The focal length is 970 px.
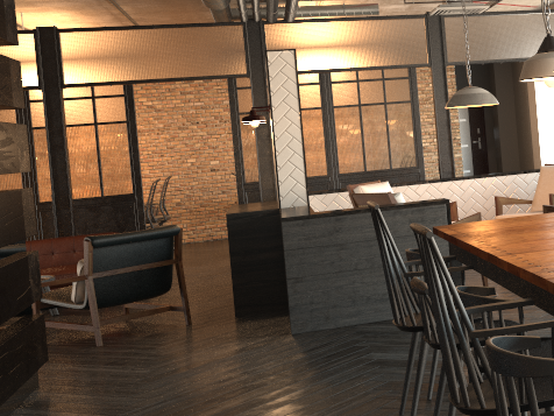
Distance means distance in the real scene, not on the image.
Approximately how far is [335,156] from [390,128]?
0.74m

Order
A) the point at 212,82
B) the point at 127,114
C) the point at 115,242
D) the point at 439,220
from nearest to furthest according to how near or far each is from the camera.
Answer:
the point at 439,220 → the point at 115,242 → the point at 127,114 → the point at 212,82

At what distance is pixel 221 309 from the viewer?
898 centimetres

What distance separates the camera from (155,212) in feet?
53.3

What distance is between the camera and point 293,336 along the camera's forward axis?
7245 mm

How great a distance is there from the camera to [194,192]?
1622 cm

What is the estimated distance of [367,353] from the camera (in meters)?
6.28

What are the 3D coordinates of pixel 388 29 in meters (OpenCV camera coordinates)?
(1.18, -2.03, 11.36)

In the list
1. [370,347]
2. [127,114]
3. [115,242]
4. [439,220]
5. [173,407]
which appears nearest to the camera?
[173,407]

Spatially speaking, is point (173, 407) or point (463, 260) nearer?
point (463, 260)

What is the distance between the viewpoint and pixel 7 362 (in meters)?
5.97

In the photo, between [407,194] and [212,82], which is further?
[212,82]

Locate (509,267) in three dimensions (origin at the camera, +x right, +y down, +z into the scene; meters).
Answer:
(0.86, 0.24, 3.77)

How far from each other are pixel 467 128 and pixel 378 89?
6658 mm

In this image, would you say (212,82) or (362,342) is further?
(212,82)

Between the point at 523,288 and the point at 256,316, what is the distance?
4.74 meters

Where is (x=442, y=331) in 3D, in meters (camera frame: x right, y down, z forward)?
(0.49, 0.39, 3.07)

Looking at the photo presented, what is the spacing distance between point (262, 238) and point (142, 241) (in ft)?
2.84

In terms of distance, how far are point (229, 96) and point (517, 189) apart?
370 cm

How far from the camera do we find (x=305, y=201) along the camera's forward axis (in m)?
8.43

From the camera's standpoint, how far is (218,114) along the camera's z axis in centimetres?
1615

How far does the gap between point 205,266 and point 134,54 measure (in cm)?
270

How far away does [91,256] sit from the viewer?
315 inches
